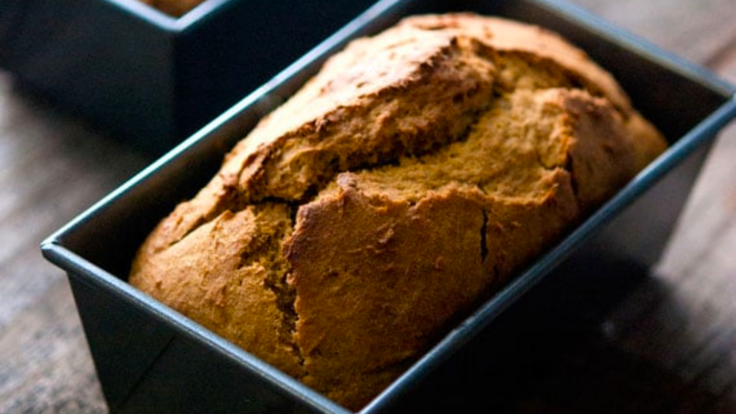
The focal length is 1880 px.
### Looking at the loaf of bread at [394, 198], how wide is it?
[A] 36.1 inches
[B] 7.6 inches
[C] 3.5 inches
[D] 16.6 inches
[C]

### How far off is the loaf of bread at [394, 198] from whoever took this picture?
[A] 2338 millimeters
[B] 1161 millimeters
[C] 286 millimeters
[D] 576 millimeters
[D]

